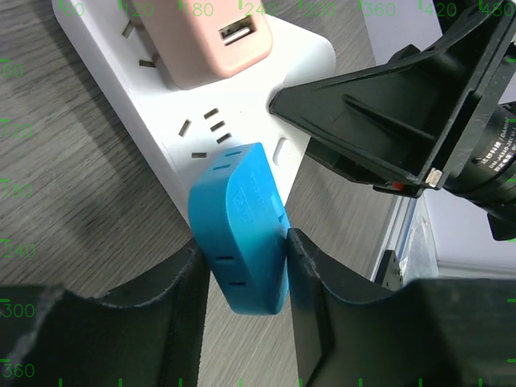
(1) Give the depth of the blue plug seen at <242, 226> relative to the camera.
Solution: Approximately 10.9 cm.
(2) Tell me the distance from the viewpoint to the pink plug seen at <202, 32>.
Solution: 9.1 cm from the camera.
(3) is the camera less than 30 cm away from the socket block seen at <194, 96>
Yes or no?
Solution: Yes.
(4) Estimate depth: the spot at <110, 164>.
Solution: 14.2 cm or so.
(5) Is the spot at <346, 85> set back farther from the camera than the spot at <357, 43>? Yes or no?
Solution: No.
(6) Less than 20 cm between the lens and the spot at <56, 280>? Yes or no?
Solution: Yes.
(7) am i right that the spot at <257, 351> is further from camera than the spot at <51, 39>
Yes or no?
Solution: Yes.
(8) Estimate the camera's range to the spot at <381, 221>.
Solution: It's roughly 41.7 cm from the lens.
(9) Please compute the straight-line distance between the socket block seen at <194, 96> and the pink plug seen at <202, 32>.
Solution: roughly 4.4 cm
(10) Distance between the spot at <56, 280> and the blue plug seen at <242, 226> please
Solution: Roughly 7.9 cm in a straight line.
